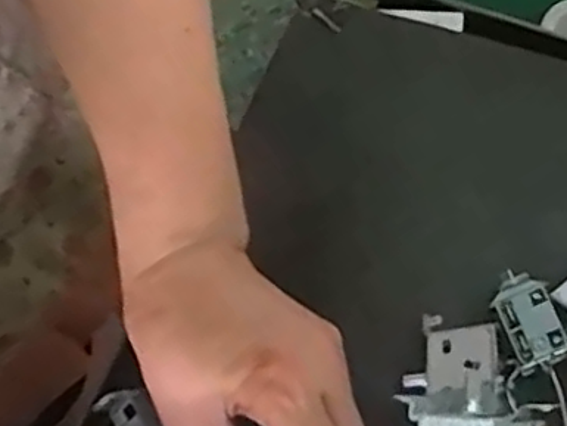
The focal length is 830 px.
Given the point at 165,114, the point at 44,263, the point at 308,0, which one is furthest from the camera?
the point at 44,263

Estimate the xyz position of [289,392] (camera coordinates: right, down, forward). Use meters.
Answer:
(0.003, 0.066, 0.308)

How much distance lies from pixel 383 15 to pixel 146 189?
20.2cm

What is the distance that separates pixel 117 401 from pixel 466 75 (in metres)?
0.25

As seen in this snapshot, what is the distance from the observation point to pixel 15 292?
58.3cm

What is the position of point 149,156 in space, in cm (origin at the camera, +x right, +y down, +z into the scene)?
(-5.1, -2.2, 34.5)

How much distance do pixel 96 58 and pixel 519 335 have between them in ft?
0.68

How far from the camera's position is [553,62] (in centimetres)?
44.2

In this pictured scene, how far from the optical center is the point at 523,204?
449mm

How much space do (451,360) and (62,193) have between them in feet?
1.08

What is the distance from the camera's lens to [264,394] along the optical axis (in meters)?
0.31

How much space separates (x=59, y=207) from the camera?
59.4 centimetres

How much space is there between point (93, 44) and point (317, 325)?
14.0 cm

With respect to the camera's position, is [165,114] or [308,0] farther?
[308,0]

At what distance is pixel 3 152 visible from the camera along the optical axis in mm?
474

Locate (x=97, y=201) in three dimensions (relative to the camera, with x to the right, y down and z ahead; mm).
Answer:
(-122, -8, 598)

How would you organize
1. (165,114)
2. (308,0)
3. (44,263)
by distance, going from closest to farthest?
(165,114) → (308,0) → (44,263)

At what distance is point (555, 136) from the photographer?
0.44 meters

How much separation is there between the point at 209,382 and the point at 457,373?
105 millimetres

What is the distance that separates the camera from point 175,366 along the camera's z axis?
1.075 feet

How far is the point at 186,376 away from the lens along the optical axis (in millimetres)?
325

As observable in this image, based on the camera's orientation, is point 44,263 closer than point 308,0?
No
